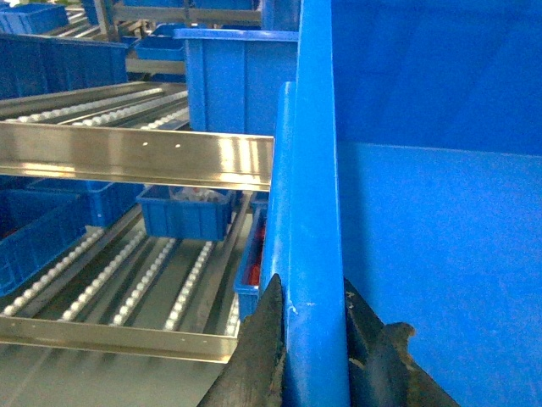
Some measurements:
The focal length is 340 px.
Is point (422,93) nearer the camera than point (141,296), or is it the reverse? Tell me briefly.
Of the two, point (422,93) and point (141,296), the one nearest the camera is point (422,93).
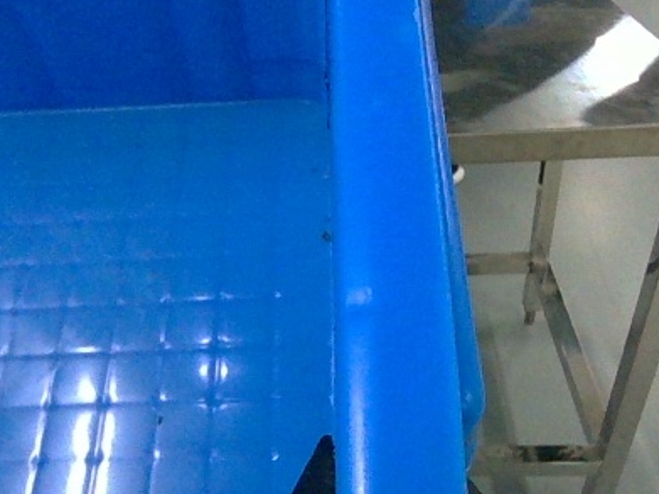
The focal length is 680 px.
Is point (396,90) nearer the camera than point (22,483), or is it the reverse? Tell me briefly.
Of the two, point (396,90) and point (22,483), the one nearest the camera is point (396,90).
